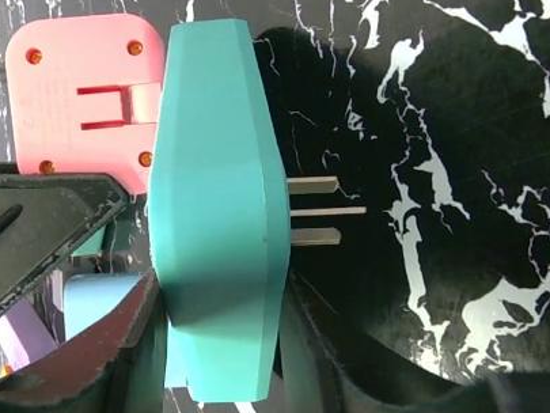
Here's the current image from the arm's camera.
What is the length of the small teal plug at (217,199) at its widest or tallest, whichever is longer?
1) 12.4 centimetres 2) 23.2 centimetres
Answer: 1
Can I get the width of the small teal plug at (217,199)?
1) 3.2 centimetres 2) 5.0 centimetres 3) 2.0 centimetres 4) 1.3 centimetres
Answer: 1
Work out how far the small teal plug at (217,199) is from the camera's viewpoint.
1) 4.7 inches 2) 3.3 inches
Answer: 1
